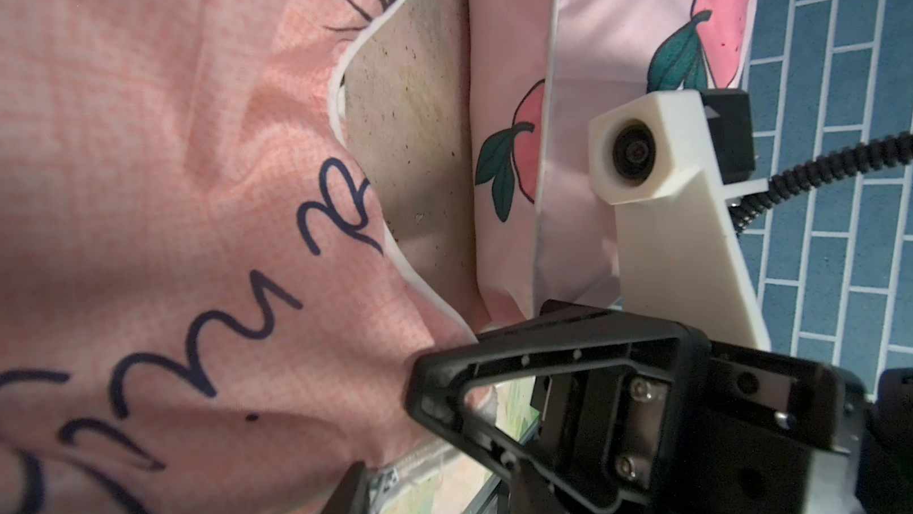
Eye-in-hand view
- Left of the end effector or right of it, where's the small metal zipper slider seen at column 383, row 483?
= left
